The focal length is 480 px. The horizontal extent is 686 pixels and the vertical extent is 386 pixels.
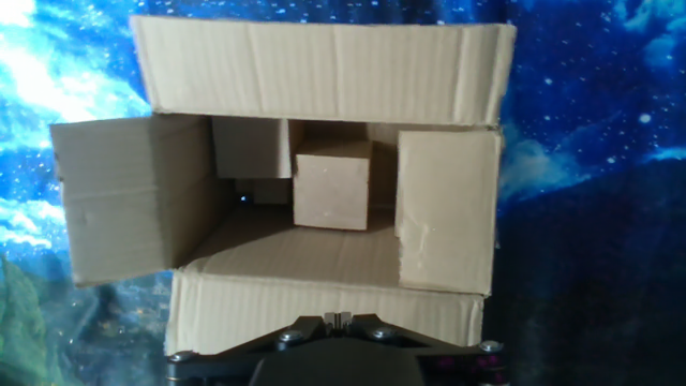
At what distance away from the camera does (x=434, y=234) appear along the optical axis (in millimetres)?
295

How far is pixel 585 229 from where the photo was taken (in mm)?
423

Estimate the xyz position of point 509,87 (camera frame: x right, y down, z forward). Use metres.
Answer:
(0.132, -0.082, 0.393)

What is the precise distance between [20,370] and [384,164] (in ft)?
1.495

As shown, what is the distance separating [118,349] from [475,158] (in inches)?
17.18

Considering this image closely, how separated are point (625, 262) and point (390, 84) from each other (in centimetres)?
30.5

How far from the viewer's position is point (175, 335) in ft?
1.060

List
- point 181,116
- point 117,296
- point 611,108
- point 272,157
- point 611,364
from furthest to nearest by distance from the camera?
point 117,296 → point 611,364 → point 611,108 → point 272,157 → point 181,116

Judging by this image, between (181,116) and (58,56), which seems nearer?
(181,116)

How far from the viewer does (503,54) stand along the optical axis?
9.59 inches

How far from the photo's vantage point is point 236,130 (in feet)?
1.177

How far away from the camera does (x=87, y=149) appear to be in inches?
10.85

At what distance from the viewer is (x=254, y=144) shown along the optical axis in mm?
361

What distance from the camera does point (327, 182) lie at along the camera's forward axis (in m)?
0.370

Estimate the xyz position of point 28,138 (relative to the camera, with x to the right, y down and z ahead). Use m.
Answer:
(-0.301, -0.047, 0.460)

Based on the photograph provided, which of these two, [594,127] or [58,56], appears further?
[58,56]

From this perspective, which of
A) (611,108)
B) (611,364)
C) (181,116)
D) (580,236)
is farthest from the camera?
(611,364)

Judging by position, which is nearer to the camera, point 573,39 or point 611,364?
point 573,39

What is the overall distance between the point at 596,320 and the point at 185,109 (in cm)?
40.0

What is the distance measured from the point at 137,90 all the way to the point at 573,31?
367 millimetres

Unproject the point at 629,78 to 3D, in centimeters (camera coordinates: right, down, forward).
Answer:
(22.2, -8.6, 38.2)

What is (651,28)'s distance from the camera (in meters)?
0.369

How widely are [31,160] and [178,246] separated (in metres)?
0.246
